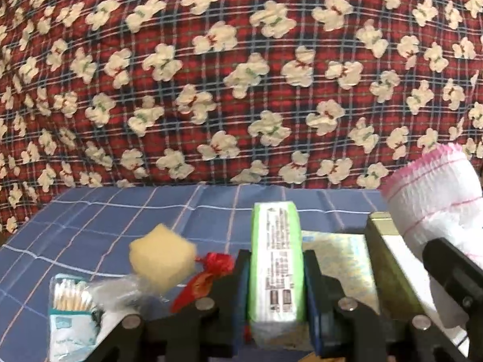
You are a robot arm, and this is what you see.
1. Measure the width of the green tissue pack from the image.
Around 0.023m.
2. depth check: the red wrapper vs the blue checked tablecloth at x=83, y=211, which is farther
The blue checked tablecloth.
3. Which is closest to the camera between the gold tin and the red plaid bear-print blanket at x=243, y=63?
The gold tin.
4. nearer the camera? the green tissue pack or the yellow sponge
The green tissue pack.
